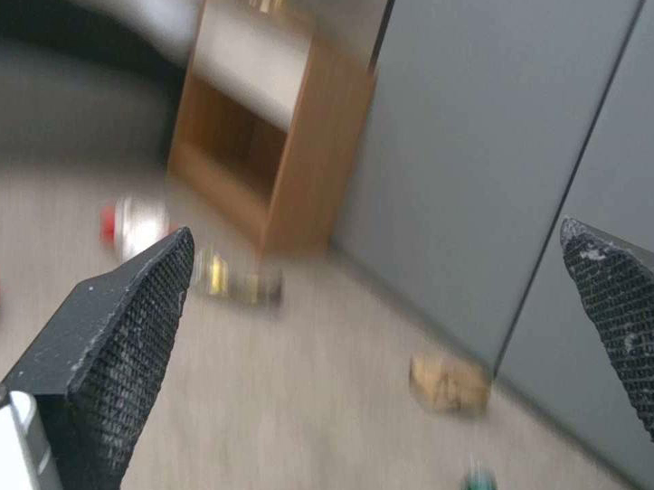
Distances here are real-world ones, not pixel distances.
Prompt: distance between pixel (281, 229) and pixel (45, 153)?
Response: ~20.5 inches

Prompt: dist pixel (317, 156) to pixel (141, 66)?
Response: ~17.6 inches

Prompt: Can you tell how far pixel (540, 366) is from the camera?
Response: ~38.0 inches

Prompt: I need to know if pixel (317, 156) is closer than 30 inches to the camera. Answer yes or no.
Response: no

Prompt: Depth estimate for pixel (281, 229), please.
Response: ~42.9 inches

